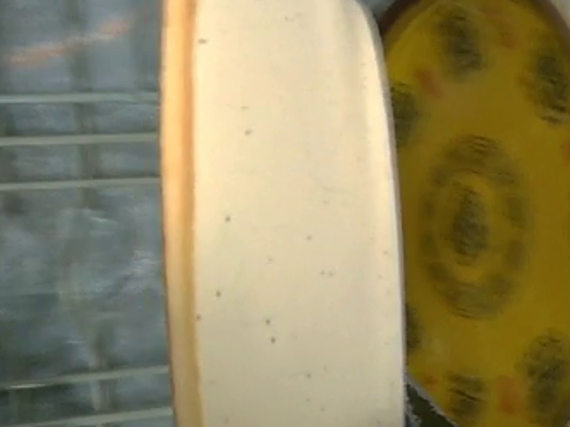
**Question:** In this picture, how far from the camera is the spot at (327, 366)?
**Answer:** 7.2 centimetres

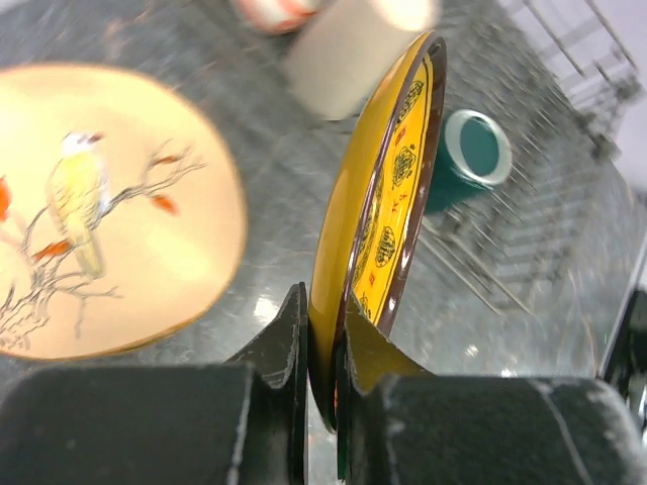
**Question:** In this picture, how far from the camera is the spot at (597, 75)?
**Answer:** 56.4 centimetres

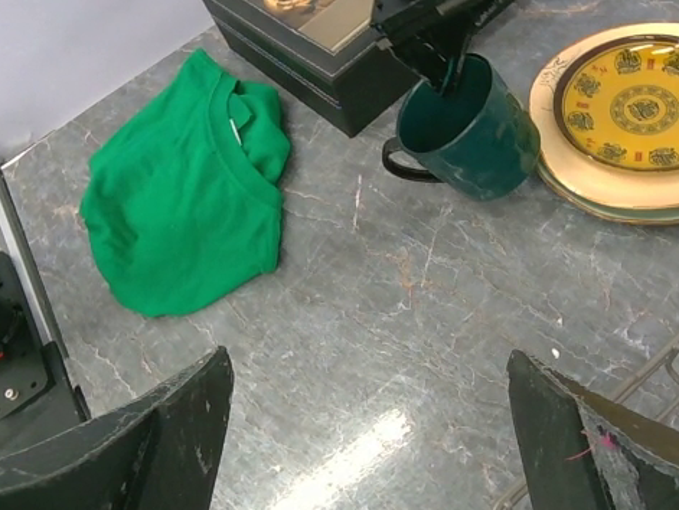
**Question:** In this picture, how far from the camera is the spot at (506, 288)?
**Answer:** 45.7 centimetres

